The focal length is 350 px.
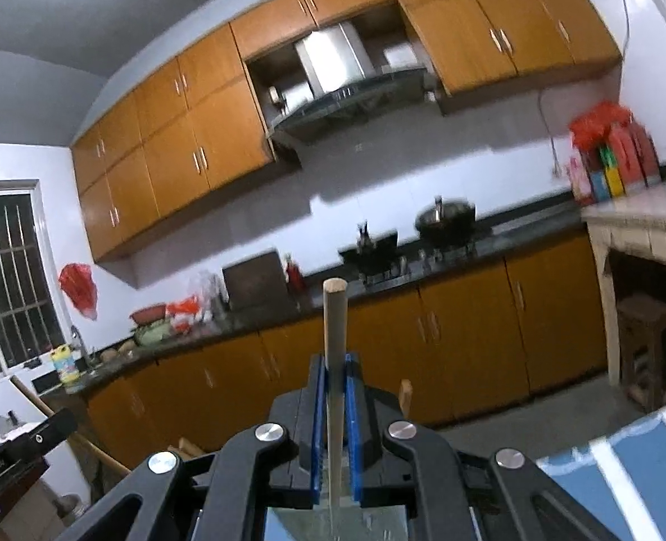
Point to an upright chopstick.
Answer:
(335,328)

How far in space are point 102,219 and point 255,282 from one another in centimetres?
124.4

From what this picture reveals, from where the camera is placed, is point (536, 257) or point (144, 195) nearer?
point (536, 257)

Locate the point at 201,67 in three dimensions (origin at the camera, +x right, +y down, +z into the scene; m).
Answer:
(-0.780, -1.208, 1.697)

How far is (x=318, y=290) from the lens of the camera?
6.132ft

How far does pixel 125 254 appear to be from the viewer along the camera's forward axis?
2.36m

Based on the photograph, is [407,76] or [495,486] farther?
[407,76]

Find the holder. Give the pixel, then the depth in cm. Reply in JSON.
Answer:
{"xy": [353, 536], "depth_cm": 28.4}

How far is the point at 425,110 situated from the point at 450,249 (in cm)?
85.0

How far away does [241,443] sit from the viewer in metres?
0.07

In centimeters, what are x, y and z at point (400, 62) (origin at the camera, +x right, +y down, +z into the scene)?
(40.1, -125.2, 178.6)

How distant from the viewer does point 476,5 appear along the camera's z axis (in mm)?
1279

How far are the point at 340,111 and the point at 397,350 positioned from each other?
1181 mm

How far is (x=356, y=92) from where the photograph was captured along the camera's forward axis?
57.55 inches

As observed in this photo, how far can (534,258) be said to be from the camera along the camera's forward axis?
124.4 centimetres

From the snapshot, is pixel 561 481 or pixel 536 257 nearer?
pixel 561 481

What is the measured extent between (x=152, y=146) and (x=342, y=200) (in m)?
1.25

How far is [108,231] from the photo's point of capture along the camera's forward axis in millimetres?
2069

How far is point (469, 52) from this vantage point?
1348mm
